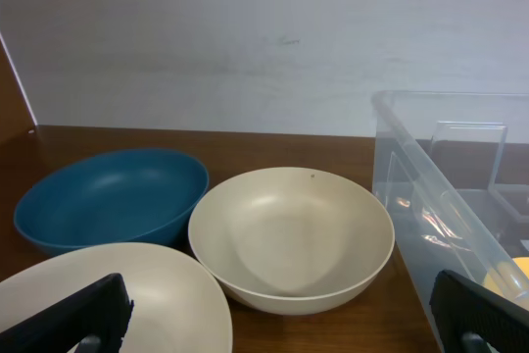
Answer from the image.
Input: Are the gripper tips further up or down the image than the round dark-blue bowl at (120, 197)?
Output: down
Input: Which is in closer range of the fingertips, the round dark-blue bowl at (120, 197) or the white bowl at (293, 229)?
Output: the white bowl
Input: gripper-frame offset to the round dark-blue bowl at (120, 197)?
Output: left: 22.2 cm, down: 14.2 cm, forward: 30.2 cm
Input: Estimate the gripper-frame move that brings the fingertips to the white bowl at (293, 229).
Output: right: 1.1 cm, down: 15.0 cm, forward: 24.1 cm
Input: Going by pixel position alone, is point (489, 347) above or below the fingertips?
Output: below
